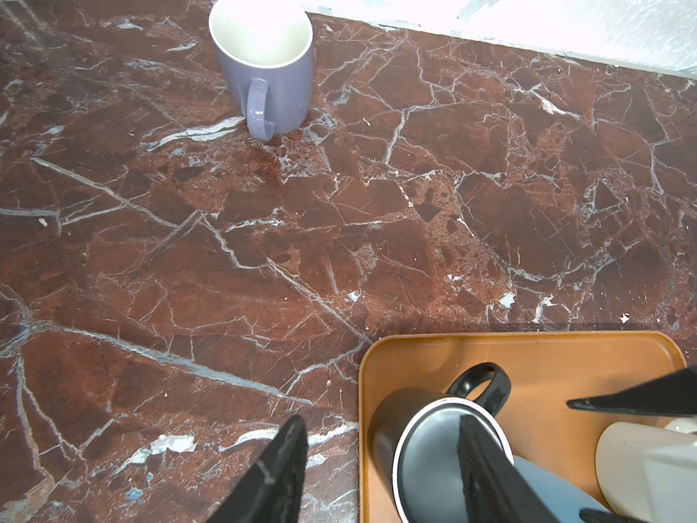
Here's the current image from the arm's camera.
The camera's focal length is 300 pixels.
Which side of the photo, top or bottom, should a crop start from so that the white mug located at (626, 439) disappears before the lavender mug located at (262, 31)?
=> bottom
Suppose a grasp at the current spot misses the white mug located at (626, 439). Seen from the camera, which side of the empty grasp is the white mug located at (626, 439) on, left or right?
=> right
Taking the gripper as zero, is the white mug located at (626, 439)'s sideways error toward the camera's left or right?
=> right
If you crop this photo from the bottom edge upward, is the lavender mug located at (262, 31) the last of the two to be cut away, compared with the black mug located at (415, 423)?
=> yes
Suppose a bug flipped the camera feed horizontally. Would the lavender mug located at (262, 31) then show up to the right or left of the black mug located at (415, 423)?
=> right
